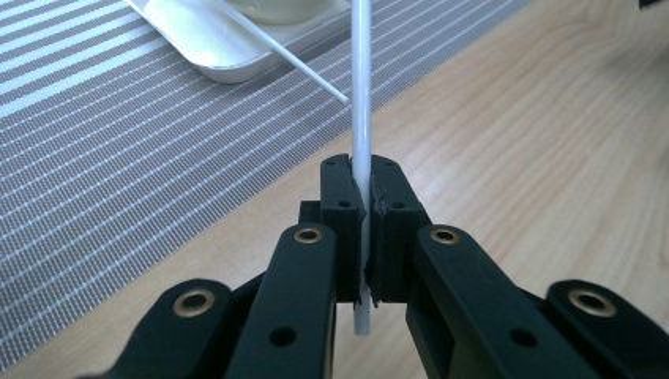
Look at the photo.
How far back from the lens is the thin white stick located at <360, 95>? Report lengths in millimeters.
93
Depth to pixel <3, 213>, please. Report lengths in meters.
0.177
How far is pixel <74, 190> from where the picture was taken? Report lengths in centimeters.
18.6
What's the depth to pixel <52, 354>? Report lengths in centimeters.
14.3
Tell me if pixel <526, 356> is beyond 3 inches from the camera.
no
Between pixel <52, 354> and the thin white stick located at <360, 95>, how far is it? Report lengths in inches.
6.5
